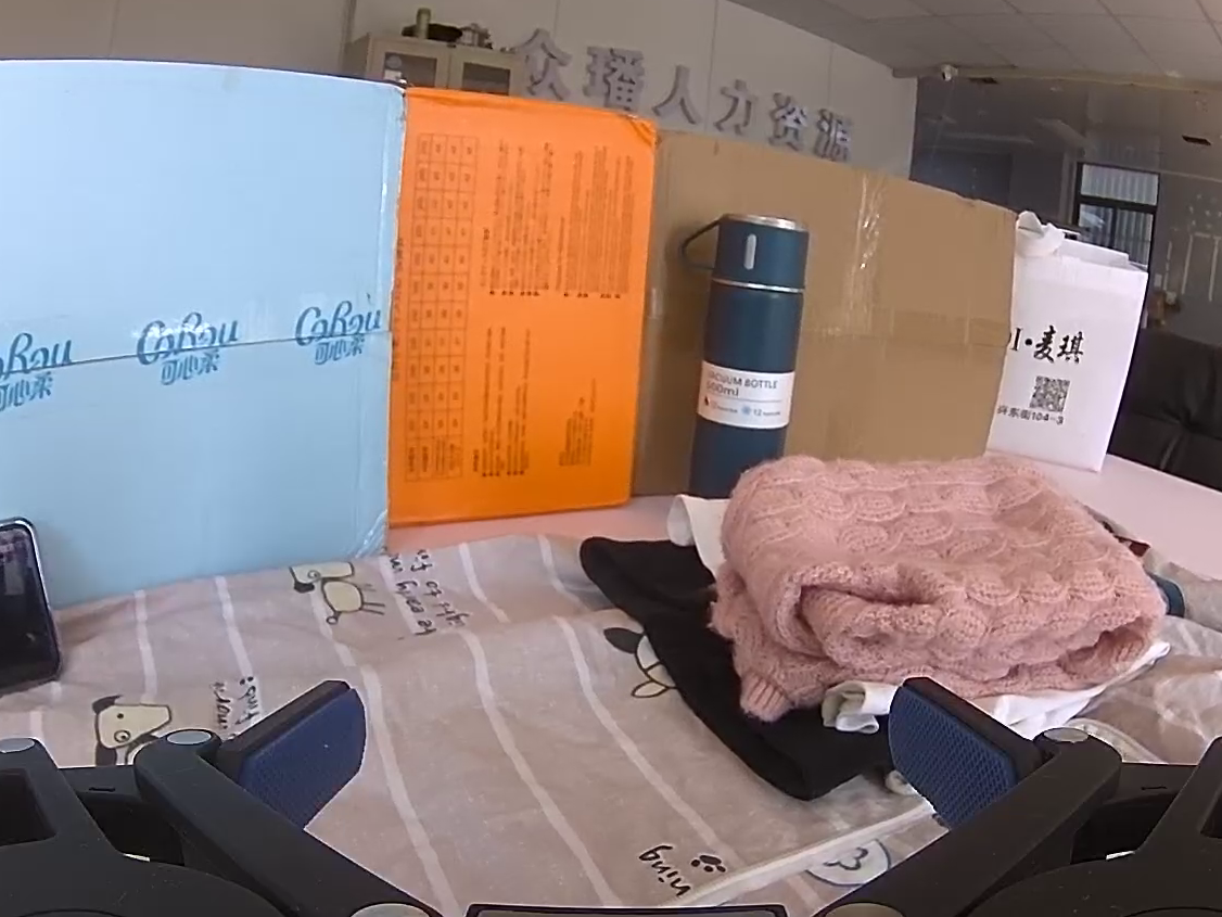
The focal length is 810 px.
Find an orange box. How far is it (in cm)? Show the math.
Position in the image: (521, 201)
Endpoints: (505, 514), (533, 99)
Size in the image = √((533 - 505)² + (514 - 99)²) = 416 px
Actual size ≈ 28.5 cm
Depth = focal length × actual size / size in the image = 810 × 28.5 / 416 = 55.5 cm
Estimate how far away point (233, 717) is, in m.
0.269
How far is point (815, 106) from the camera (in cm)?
531.8
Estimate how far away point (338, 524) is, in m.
0.445
